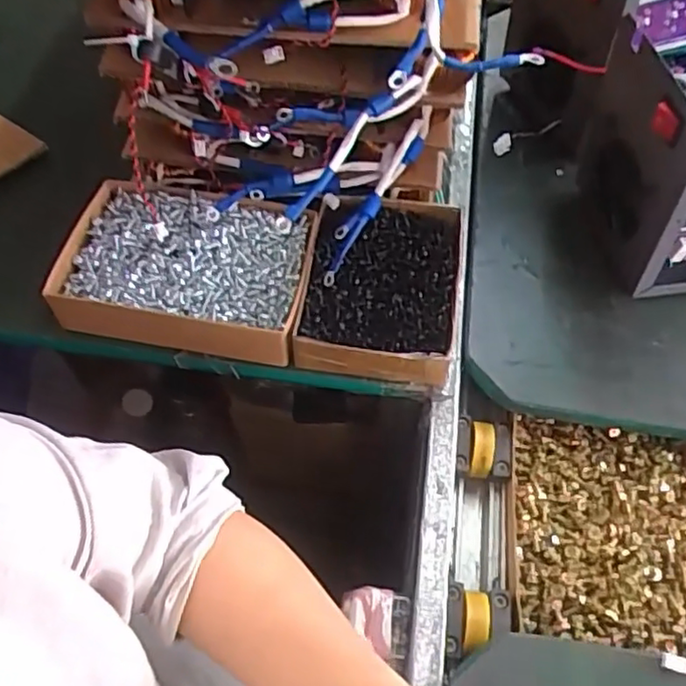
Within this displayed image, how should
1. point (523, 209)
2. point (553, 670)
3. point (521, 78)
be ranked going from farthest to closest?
point (521, 78), point (523, 209), point (553, 670)

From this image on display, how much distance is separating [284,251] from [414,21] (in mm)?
216

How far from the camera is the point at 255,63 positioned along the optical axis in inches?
20.00

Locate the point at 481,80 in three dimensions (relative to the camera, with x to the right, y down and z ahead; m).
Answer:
(0.165, -0.313, 0.764)

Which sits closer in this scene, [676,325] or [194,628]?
[194,628]

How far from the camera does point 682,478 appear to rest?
21.37 inches

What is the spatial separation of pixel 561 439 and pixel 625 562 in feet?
0.362

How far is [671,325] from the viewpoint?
22.47 inches

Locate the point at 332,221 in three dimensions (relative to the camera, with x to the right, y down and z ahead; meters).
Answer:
(-0.009, -0.111, 0.585)

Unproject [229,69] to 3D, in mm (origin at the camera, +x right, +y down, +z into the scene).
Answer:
(-81, -195, 456)

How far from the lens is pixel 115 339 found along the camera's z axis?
0.569 metres

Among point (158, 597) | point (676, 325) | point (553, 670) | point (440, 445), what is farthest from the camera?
point (676, 325)

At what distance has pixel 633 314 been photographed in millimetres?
577

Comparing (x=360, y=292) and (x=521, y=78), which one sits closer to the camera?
(x=360, y=292)

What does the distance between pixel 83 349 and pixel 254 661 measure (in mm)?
335

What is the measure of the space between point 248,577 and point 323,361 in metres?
0.212

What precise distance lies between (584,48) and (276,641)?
580mm

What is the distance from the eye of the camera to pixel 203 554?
37.0cm

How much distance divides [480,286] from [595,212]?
5.45 inches

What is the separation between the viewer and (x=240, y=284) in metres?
0.560

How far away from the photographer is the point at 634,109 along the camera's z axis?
523mm

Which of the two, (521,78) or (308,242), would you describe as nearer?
(308,242)

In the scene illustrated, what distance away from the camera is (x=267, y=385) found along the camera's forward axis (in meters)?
0.934
